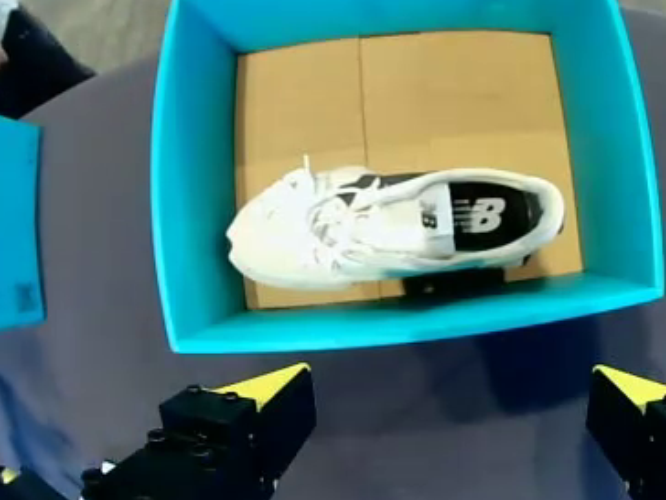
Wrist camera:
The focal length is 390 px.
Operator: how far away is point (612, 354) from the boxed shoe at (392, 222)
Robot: 0.295 metres
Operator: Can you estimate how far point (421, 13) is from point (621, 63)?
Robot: 0.202 metres
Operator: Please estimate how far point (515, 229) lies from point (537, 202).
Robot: 0.048 metres
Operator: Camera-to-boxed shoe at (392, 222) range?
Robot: 0.280 metres
